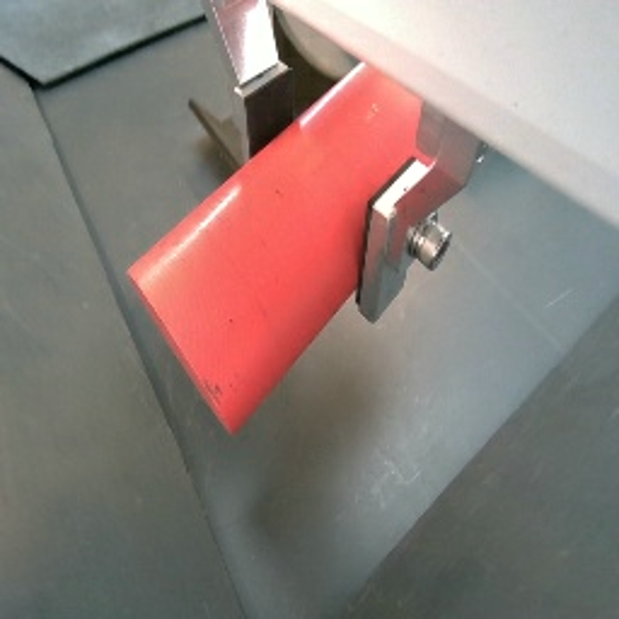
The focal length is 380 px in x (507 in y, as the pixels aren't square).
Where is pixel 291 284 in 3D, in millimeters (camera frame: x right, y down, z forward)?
(-4, -6, 122)

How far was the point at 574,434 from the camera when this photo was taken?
8.16 inches

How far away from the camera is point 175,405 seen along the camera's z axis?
0.262 meters

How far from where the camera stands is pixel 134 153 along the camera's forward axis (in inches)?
15.02

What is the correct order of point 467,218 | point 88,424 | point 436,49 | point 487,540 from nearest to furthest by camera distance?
point 436,49 < point 487,540 < point 88,424 < point 467,218

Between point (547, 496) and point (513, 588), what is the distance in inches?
1.76

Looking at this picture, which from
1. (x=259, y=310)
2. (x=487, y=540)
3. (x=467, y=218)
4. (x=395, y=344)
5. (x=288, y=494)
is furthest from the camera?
(x=467, y=218)

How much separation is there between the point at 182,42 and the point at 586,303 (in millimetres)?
484

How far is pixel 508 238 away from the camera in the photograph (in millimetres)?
321

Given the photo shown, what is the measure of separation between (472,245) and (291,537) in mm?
228

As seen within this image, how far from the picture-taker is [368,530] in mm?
224

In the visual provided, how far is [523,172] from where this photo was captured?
35.5 cm

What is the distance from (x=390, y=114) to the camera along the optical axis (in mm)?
143

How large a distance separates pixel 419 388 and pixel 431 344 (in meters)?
0.030

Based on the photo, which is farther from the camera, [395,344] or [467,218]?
[467,218]

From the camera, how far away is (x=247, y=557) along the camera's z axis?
220 mm

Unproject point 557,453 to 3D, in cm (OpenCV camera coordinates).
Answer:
(13.9, 5.9, 20.3)

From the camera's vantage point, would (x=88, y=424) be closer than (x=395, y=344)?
Yes

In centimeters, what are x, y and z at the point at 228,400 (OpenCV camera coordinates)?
(-2.3, 2.1, 11.7)

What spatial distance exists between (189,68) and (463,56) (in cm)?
45.1

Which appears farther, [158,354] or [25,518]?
[158,354]

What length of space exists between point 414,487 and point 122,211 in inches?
11.86

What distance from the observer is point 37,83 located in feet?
1.416
